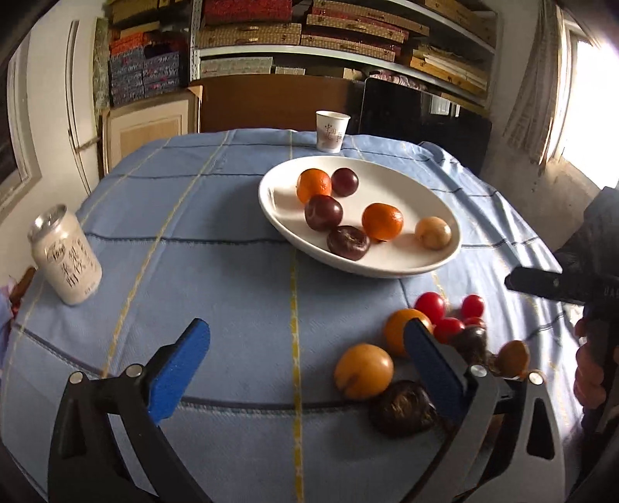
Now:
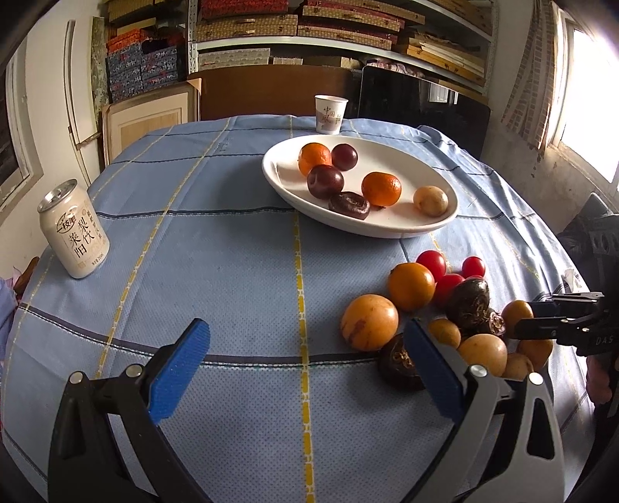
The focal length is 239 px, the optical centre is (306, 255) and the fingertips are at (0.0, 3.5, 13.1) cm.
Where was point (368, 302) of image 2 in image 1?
[362, 355]
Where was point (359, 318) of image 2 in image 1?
[353, 371]
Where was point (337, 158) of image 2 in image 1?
[338, 183]
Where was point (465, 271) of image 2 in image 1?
[463, 312]
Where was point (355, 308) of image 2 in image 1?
[350, 361]
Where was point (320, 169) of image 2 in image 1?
[319, 200]
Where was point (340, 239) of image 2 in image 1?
[337, 278]
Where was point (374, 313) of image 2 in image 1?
[368, 367]
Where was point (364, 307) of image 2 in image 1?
[358, 360]
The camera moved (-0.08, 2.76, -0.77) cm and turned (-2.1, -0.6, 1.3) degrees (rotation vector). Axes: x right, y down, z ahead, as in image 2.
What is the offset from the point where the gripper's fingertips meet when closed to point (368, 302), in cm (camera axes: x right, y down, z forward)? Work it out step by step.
Same point in image 1: (362, 355)
Lens distortion: too large to triangulate
Depth by eye ≈ 15.1 cm
Right of the camera ≈ 4.1 cm
Down from the camera ≈ 3.1 cm
From the fingertips = (right, down, depth) − fingertips = (4.1, 3.1, 15.1) − (0.0, 3.5, 13.1) = (4.1, -0.4, 2.0) cm
Between the fingers? no
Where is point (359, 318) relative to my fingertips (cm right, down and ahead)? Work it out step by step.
Same point in image 1: (353, 371)
Lens distortion: too large to triangulate
Depth by eye ≈ 14.5 cm
Right of the camera ≈ 3.4 cm
Down from the camera ≈ 4.0 cm
From the fingertips = (right, down, depth) − fingertips = (3.4, 4.0, 14.5) − (0.0, 3.5, 13.1) = (3.4, 0.5, 1.4) cm
Between the fingers? maybe
